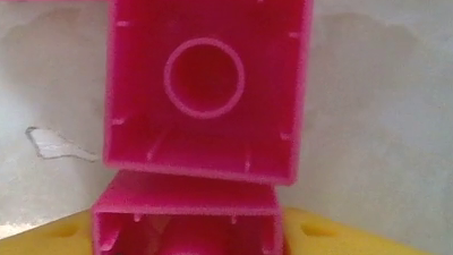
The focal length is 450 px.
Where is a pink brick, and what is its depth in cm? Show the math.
Position in the image: (188, 247)
Edge pixels: (94, 250), (282, 250)
Apparent span = 282 - 94 = 188 px
Real span ≈ 3.1 cm
Depth = focal length × real span / apparent span = 450 × 3.1 / 188 = 7.4 cm
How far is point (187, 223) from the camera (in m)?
0.079
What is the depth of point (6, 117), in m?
0.101
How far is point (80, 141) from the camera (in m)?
0.099
